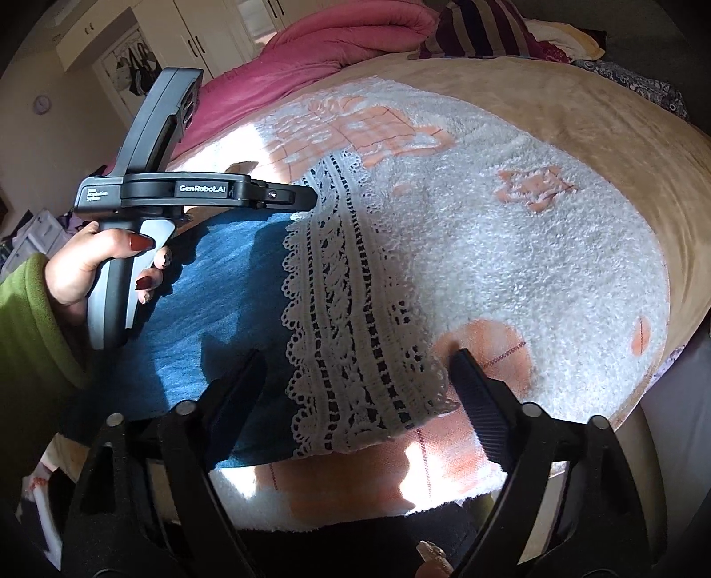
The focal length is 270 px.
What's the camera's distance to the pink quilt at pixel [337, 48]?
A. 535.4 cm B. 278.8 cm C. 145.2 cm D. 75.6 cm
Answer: D
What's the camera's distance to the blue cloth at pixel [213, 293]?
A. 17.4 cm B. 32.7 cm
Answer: A
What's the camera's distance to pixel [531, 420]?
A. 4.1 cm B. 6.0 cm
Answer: B
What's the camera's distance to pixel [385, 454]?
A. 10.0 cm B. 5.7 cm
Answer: A
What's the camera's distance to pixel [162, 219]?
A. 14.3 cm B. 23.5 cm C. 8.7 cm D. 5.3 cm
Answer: A
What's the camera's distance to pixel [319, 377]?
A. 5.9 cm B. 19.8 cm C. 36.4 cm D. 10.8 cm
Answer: D
